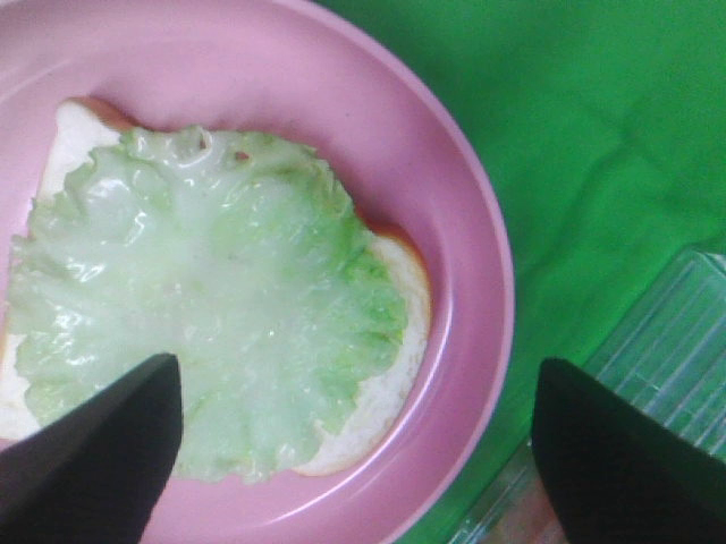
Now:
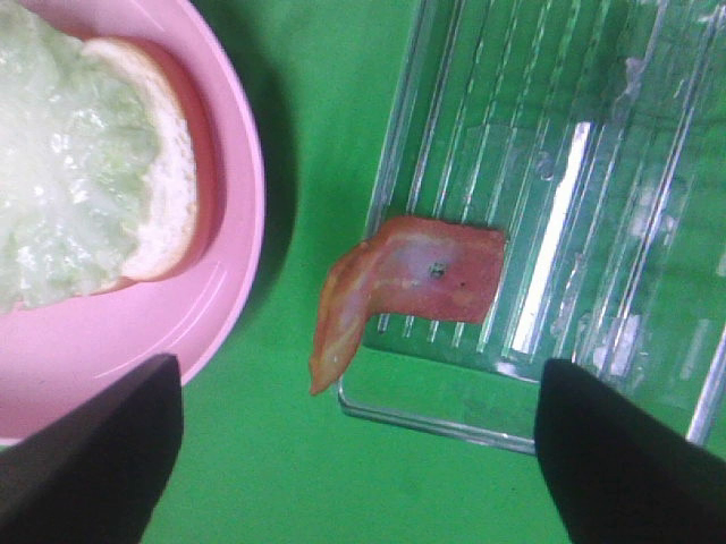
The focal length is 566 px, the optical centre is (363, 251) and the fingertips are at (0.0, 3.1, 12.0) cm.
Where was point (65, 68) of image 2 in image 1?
[348, 260]
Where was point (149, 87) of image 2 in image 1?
[412, 301]
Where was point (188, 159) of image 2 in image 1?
[412, 378]
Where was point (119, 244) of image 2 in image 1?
[310, 444]
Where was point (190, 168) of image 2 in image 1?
[408, 386]
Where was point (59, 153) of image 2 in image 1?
[299, 338]
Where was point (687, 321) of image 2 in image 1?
out of view
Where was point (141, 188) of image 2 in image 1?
[354, 393]
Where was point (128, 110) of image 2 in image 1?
[390, 323]
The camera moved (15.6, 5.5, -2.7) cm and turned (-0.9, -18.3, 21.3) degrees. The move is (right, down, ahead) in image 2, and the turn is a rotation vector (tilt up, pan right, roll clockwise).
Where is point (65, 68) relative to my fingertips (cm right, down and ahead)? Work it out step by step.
Same point in image 1: (348, 260)
Lens distortion: small
With the camera's turn undone = (348, 260) rotated by (0.9, 18.3, -21.3) degrees = (532, 222)
Parallax in x = 532 - 65 = 467 px
Pixels from centre = 532 - 363 = 169 px
Depth = (focal length * move right - pixels from centre * move ahead) / parallax = (566 * 15.6 - 169 * (-2.7)) / 467 = (8829.6 - (-456.3)) / 467 = 9285.9 / 467 = 19.9 cm
Right of the camera = (x - centre x) * depth / focal length = (65 - 363) * 19.9 / 566 = -10.5 cm
Down from the camera = (y - centre y) * depth / focal length = (68 - 251) * 19.9 / 566 = -6.4 cm
From the fingertips = (right, down, depth) - fingertips = (-10.5, -6.4, 19.9) - (0.0, 3.1, 12.0) = (-10.5, -9.5, 7.9) cm
Between the fingers? no
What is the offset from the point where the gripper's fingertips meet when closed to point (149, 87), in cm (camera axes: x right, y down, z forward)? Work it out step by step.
Same point in image 1: (412, 301)
Lens distortion: small
With the camera's turn undone = (412, 301) rotated by (0.9, 18.3, -21.3) degrees = (617, 238)
Parallax in x = 617 - 149 = 468 px
Pixels from centre = 617 - 363 = 254 px
Depth = (focal length * move right - pixels from centre * move ahead) / parallax = (566 * 15.6 - 254 * (-2.7)) / 468 = (8829.6 - (-685.8)) / 468 = 9515.4 / 468 = 20.3 cm
Right of the camera = (x - centre x) * depth / focal length = (149 - 363) * 20.3 / 566 = -7.7 cm
Down from the camera = (y - centre y) * depth / focal length = (87 - 251) * 20.3 / 566 = -5.9 cm
From the fingertips = (right, down, depth) - fingertips = (-7.7, -5.9, 20.3) - (0.0, 3.1, 12.0) = (-7.7, -9.0, 8.3) cm
Between the fingers? no
